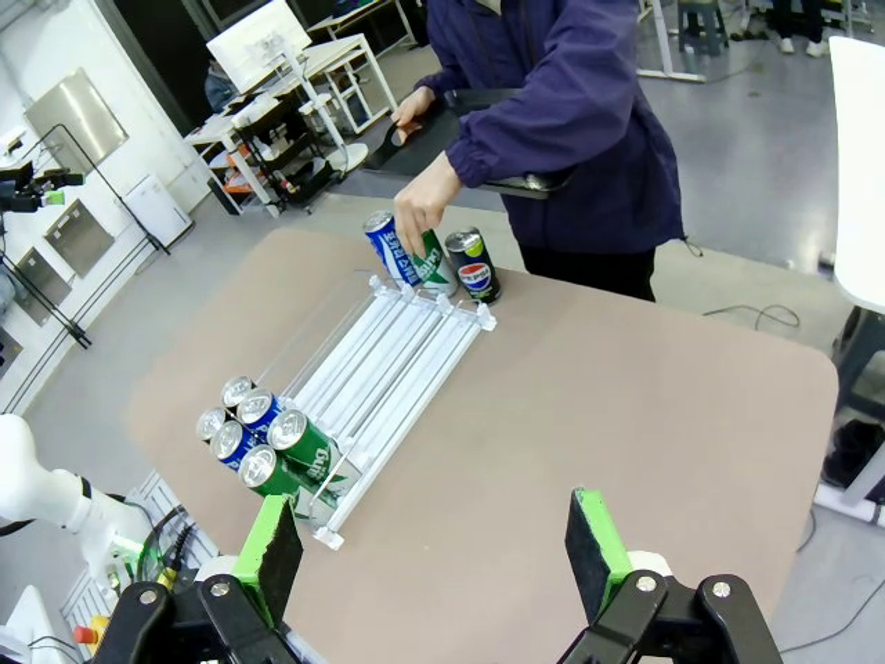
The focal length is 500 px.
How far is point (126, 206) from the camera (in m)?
3.286
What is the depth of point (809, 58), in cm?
234.7
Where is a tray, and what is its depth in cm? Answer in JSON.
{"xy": [407, 159], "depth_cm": 88.0}
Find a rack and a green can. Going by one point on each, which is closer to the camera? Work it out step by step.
Rack: pixel (369, 379), depth ≈ 72.3 cm
Green can: pixel (311, 453), depth ≈ 54.1 cm
Comparison: 54.1 < 72.3
Closer: green can
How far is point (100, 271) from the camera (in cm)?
341.7
